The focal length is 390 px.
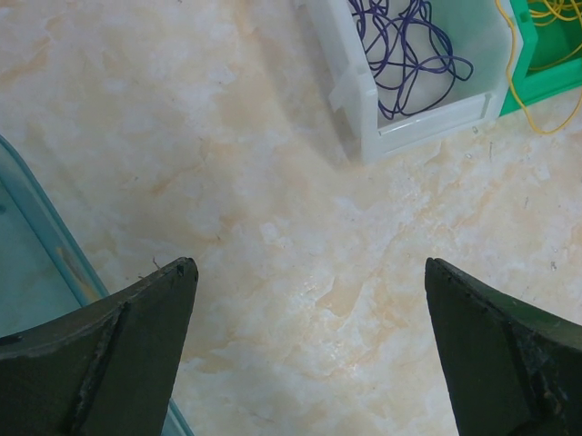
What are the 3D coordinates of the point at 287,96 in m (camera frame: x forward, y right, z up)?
(0.321, -0.002, 0.099)

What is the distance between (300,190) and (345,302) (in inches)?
3.94

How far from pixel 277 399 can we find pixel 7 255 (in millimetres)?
232

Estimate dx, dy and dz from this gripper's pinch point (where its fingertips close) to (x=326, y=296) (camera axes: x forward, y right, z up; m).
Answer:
(0.173, 0.022, -0.045)

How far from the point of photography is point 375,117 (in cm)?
26.3

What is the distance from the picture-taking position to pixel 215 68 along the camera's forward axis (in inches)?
12.40

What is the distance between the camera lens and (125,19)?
308 mm

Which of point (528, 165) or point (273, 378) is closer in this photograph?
point (273, 378)

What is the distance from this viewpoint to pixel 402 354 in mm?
329

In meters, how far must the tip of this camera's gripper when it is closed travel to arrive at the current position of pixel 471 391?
0.068

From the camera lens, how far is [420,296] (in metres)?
0.331

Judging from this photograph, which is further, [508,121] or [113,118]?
[508,121]

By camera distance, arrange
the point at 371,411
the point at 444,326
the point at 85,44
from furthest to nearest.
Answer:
the point at 371,411 → the point at 85,44 → the point at 444,326

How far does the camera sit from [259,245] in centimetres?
31.7

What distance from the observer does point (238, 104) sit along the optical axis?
0.317m

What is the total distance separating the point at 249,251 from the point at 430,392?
198mm

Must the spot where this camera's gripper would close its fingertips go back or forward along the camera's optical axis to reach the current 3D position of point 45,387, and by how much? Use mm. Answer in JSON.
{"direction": "back", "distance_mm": 80}

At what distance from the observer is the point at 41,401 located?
6.8 centimetres

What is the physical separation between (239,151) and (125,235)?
0.358 feet

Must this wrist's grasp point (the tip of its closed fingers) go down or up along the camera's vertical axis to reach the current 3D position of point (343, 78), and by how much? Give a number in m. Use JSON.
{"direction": "up", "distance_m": 0.116}

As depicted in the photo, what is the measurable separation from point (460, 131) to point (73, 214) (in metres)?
0.323

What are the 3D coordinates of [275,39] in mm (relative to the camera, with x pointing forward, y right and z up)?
(320, -13, 146)

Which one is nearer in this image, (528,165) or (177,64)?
(177,64)

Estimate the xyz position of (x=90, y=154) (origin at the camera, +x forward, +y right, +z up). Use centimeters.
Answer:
(30.5, -15.2, 4.8)

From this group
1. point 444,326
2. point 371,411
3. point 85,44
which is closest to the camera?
point 444,326

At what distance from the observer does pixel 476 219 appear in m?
0.337

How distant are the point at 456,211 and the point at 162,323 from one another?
0.938ft
